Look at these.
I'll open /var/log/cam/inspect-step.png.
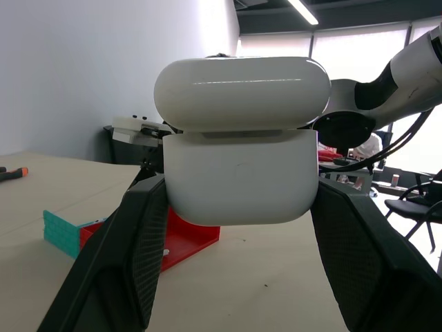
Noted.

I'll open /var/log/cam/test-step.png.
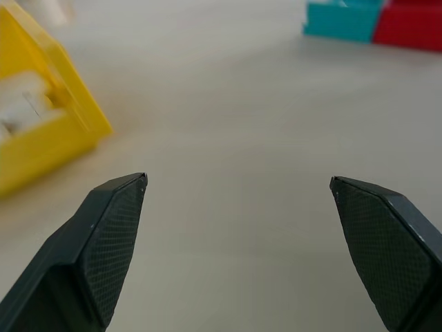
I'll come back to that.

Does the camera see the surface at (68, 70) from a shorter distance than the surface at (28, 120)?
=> yes
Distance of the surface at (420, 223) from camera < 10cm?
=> yes
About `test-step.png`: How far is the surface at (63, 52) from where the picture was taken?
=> 17.9cm
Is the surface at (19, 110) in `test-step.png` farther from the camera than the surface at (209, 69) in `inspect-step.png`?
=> yes
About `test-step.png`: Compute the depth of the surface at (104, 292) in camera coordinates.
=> 6.6cm
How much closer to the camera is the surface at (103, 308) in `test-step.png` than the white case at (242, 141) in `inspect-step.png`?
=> 2.1cm
